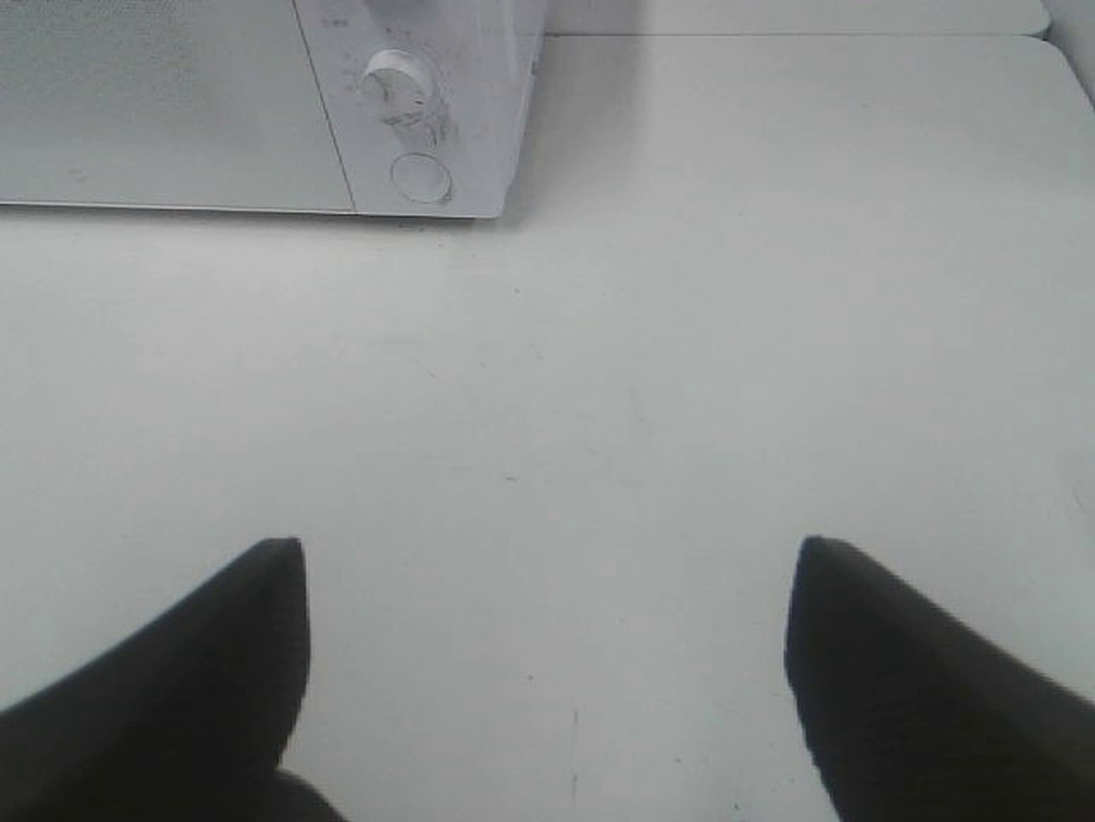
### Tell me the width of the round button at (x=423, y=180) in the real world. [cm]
~3.5 centimetres

